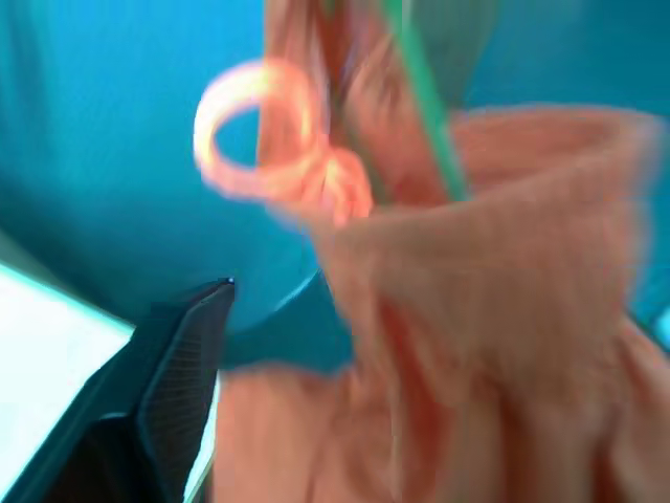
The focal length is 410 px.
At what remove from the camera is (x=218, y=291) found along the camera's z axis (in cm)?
9.6

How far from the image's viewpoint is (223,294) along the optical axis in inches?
3.91

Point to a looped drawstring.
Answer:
(263,130)

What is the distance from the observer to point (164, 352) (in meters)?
0.07

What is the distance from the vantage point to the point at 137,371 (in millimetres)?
65

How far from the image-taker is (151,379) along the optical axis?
0.06m
